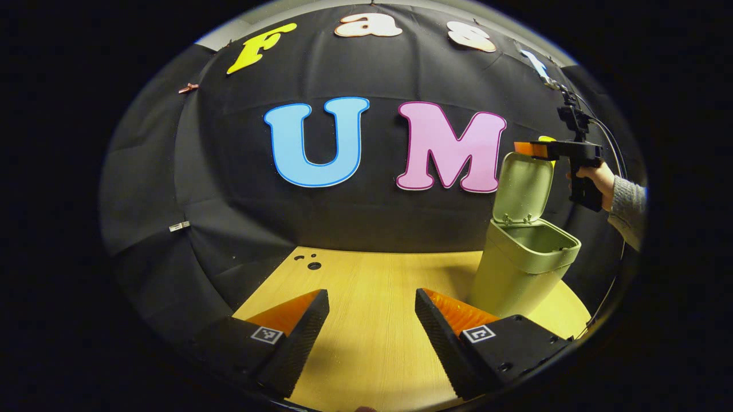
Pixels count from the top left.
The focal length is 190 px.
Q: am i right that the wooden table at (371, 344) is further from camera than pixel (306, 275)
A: No
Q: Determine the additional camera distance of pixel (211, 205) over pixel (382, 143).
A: 8.0cm
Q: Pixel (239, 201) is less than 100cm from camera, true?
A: Yes
